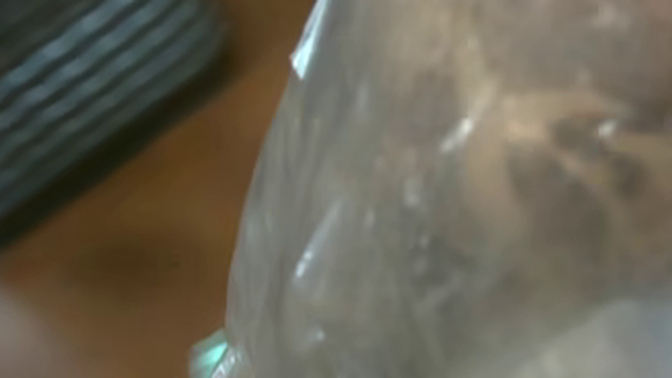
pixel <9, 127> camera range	21.5 inches
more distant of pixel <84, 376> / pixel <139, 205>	pixel <139, 205>
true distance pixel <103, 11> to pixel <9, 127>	5.0 inches
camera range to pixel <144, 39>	22.0 inches
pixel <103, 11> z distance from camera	20.6 inches
